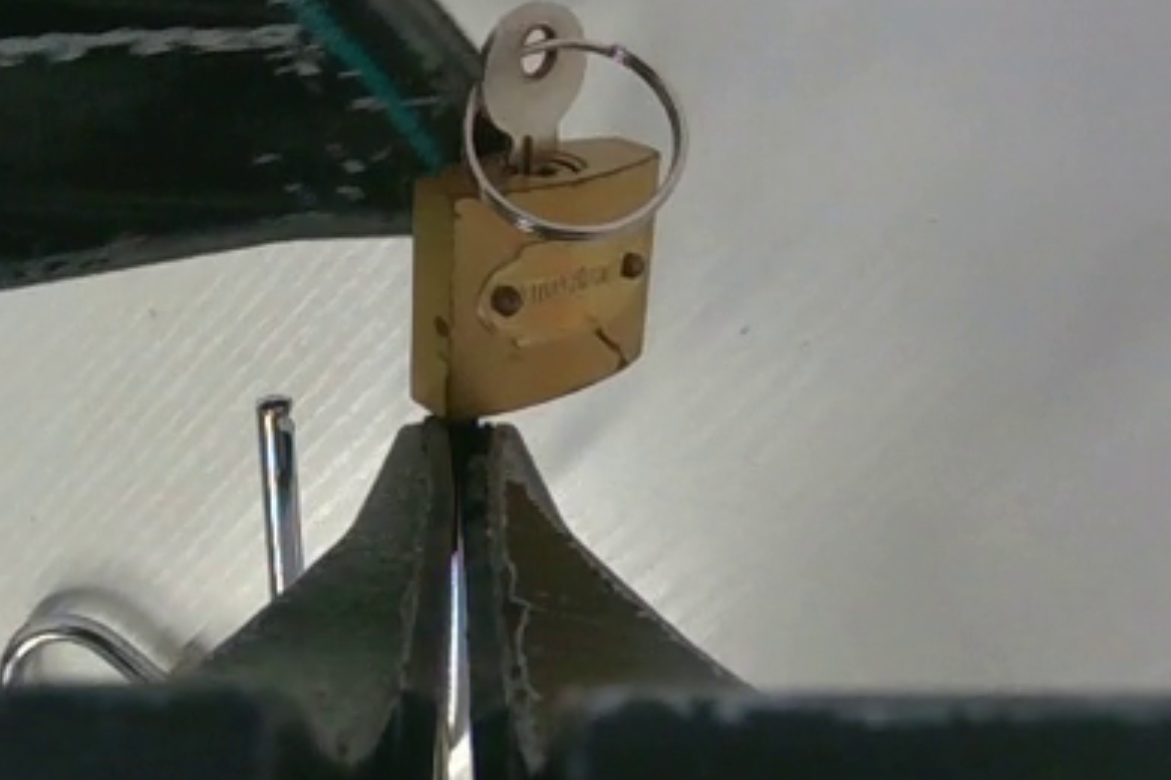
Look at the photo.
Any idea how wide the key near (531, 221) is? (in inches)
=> Somewhere near 1.0 inches.
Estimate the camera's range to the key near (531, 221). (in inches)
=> I'd say 5.3 inches.
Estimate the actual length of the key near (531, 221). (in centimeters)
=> close to 4.1 centimeters
